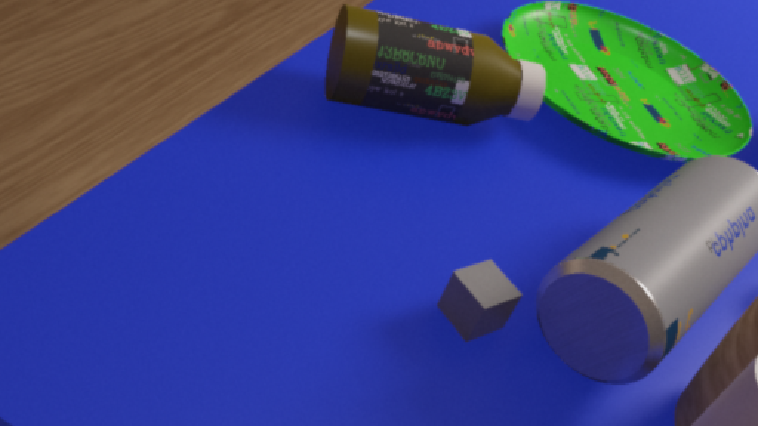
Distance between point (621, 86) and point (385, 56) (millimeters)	194 millimetres
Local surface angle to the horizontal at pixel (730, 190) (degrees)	4 degrees
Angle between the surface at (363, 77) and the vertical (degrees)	8 degrees
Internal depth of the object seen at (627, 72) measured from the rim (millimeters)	14 millimetres
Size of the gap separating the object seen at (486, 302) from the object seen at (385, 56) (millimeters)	105 millimetres
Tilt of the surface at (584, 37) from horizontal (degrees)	16 degrees
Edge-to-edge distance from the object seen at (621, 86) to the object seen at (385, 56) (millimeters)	9 millimetres
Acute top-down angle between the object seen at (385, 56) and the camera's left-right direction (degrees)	5 degrees
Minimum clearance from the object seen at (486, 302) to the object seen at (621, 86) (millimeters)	144 millimetres
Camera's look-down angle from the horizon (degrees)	39 degrees
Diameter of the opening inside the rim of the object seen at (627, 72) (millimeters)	159 millimetres
